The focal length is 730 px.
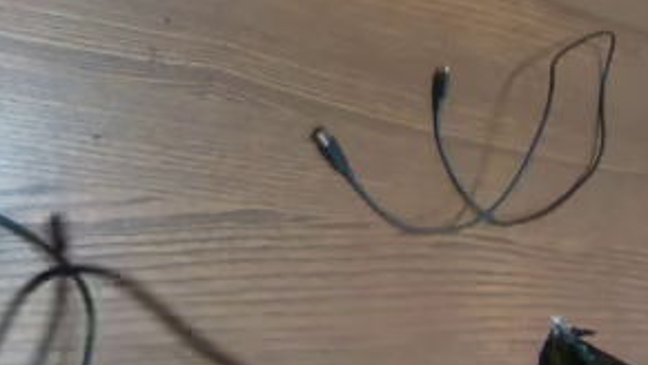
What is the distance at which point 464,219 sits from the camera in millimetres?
687

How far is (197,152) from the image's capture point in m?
0.527

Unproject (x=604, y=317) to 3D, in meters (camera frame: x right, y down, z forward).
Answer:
(0.272, 0.131, 0.793)

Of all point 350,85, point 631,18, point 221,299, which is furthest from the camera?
point 631,18

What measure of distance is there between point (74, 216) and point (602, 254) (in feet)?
1.833

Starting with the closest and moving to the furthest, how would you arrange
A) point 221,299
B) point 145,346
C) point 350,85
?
point 145,346, point 221,299, point 350,85

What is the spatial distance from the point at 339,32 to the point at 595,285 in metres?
0.378

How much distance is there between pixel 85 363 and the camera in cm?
46.0

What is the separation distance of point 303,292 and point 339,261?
4.3cm

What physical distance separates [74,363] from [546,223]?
0.484m

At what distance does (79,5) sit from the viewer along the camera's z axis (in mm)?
480

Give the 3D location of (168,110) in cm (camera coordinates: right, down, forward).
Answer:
(-11.4, -5.2, 51.6)

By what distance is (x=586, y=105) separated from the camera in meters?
0.822

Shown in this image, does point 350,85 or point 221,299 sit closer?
point 221,299

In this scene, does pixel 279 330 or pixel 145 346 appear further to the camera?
pixel 279 330

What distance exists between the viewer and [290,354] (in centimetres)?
55.8

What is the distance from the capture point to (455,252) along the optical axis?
2.217 feet

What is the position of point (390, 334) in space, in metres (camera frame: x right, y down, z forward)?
(0.050, 0.122, 0.619)

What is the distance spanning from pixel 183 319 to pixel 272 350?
0.253 ft

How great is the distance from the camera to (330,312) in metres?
0.584

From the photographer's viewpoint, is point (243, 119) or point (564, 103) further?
point (564, 103)

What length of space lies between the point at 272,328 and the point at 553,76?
1.400 ft

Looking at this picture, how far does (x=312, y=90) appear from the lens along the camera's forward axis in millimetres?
599
